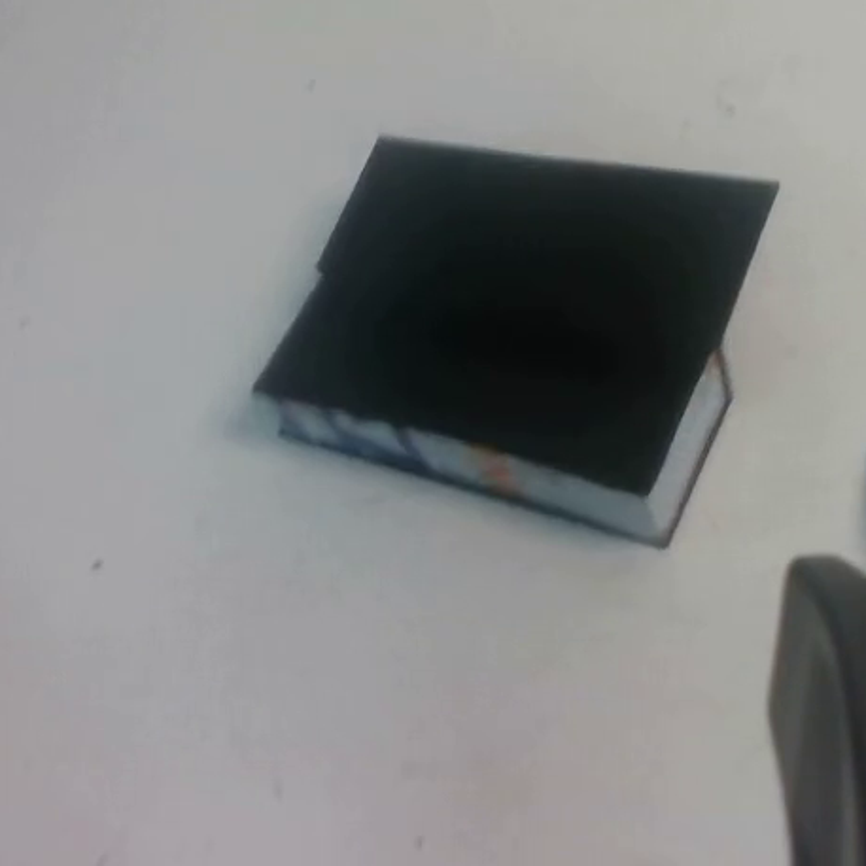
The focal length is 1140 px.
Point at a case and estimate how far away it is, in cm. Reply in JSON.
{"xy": [532, 328], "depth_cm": 40.6}
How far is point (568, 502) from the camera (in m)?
0.398
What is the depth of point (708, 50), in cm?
51.2
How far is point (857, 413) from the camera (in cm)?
39.5
